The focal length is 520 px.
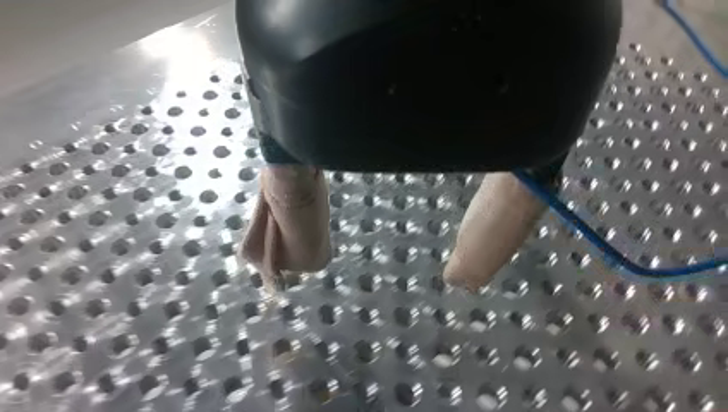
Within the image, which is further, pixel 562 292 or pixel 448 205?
pixel 448 205

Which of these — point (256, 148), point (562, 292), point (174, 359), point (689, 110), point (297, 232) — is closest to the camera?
point (297, 232)

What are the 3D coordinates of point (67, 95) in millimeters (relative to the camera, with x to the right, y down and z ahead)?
(-157, -66, 273)

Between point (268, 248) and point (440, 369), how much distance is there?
77 mm

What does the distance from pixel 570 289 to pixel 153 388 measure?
0.156m

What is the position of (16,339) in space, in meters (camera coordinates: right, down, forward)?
(-0.125, 0.041, 0.185)

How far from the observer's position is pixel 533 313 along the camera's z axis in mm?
196

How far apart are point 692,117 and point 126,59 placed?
0.307m

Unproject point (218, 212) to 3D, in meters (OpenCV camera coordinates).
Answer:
(-0.065, -0.004, 0.225)

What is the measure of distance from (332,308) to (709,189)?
0.591 feet

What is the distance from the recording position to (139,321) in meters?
0.190

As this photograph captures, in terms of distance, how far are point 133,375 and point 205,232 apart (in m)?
0.063

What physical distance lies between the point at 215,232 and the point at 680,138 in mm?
228

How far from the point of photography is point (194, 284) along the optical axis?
0.661ft

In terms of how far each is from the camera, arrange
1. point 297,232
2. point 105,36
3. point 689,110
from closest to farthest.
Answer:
1. point 297,232
2. point 689,110
3. point 105,36

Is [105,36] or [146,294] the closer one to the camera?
[146,294]

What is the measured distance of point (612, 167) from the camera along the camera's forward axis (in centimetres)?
24.8

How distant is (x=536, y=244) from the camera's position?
8.55 inches

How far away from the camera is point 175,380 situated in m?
0.177

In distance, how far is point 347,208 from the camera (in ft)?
0.746

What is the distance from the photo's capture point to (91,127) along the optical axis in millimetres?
257

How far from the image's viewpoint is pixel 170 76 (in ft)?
0.935

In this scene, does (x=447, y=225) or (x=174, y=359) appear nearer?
(x=174, y=359)
